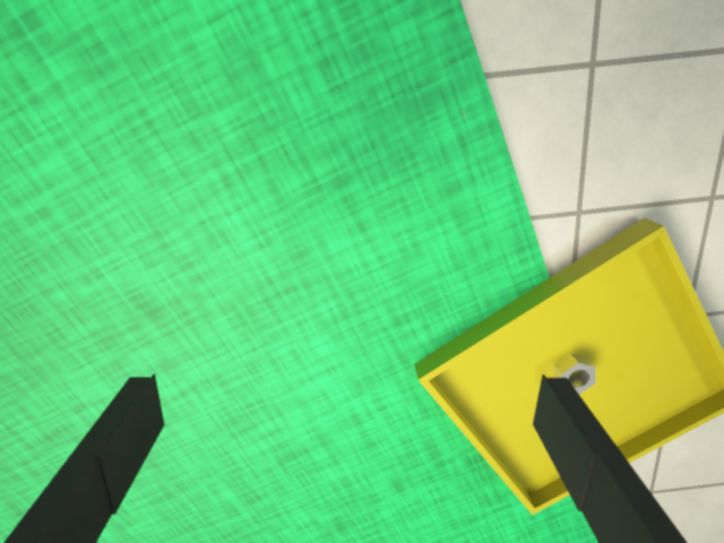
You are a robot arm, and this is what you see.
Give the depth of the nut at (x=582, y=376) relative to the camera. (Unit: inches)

6.9 inches

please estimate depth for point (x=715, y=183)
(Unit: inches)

6.2 inches

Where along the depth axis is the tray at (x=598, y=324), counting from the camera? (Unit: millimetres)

170 millimetres

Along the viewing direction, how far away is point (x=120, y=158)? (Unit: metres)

0.140 metres

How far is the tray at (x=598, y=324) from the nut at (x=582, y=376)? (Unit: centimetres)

2.2 centimetres

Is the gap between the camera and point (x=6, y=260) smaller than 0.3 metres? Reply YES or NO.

YES

